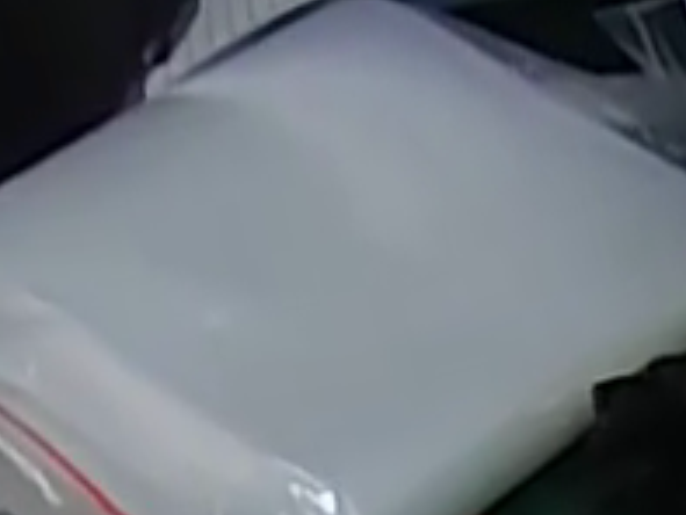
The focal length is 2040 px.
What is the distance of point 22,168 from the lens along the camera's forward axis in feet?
1.51

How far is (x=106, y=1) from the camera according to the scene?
643 millimetres

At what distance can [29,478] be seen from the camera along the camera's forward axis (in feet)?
1.25

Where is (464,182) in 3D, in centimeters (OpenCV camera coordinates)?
(2.8, -1.7, 46.5)

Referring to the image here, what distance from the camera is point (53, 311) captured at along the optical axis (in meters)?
0.40

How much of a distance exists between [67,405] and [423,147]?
0.13 m

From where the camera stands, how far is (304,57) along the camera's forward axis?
1.691 ft

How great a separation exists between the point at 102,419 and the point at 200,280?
2.07 inches

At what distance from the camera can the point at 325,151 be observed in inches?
18.70

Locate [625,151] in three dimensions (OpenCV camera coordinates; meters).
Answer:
(0.070, -0.026, 0.513)

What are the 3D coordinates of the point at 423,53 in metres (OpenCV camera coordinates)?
(0.020, -0.051, 0.520)

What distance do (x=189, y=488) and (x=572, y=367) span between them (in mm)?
91

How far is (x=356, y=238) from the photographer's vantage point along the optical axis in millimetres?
444

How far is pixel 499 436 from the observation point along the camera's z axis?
0.41 metres

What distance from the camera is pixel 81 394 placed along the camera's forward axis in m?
0.39

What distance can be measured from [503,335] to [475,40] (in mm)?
138

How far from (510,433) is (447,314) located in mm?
29
